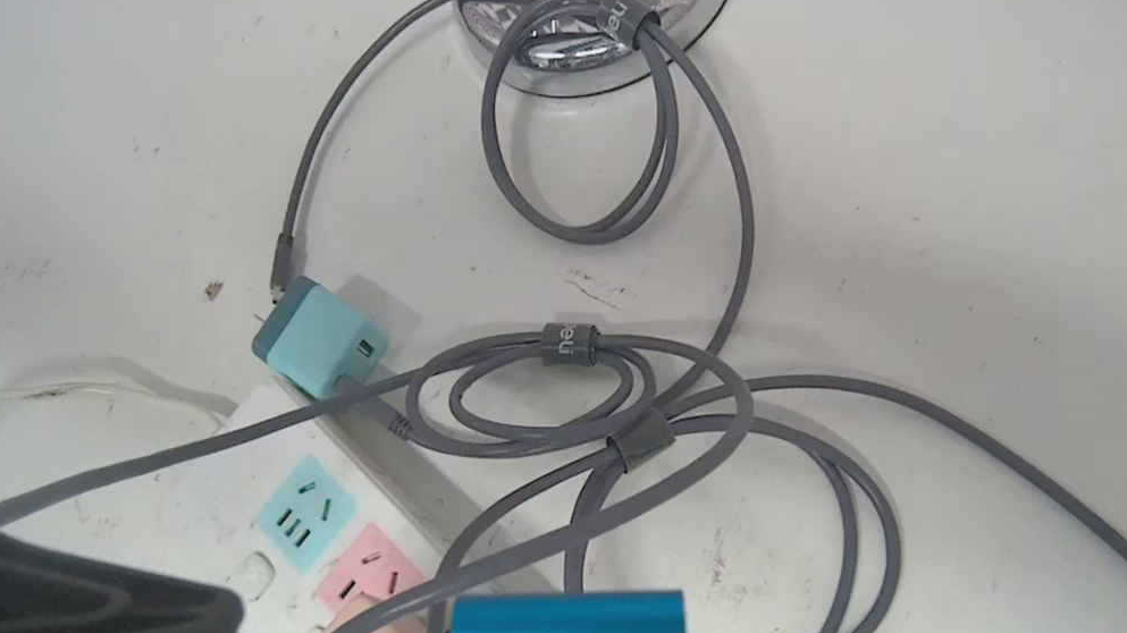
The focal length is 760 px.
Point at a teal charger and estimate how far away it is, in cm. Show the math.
Pixel: (322, 344)
Edges: (272, 310), (370, 377)
Apparent size = √((370 − 272)² + (377 − 310)²) = 119 px
Physical size ≈ 5.1 cm
Distance from the camera = focal length × physical size ÷ apparent size = 760 × 5.1 ÷ 119 = 32.6 cm
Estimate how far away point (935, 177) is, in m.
0.31
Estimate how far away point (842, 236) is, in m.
0.32
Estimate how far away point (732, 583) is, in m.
0.28
